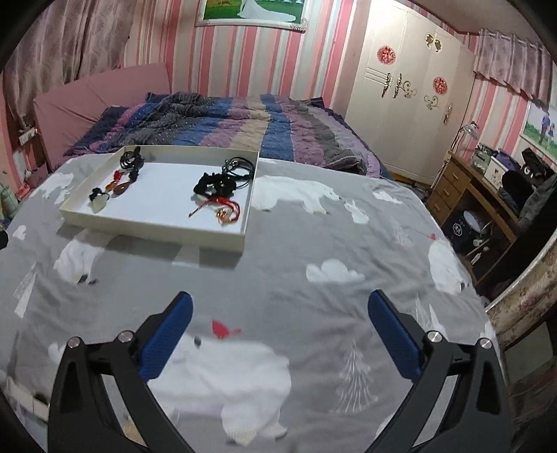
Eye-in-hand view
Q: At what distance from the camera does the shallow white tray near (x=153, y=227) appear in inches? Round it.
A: 9 inches
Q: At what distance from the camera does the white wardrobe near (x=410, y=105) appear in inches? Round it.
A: 70 inches
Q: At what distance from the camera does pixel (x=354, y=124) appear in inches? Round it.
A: 80 inches
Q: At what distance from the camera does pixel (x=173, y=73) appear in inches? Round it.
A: 80 inches
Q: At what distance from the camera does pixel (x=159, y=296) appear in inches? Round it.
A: 8 inches
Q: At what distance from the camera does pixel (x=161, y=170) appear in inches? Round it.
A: 15 inches
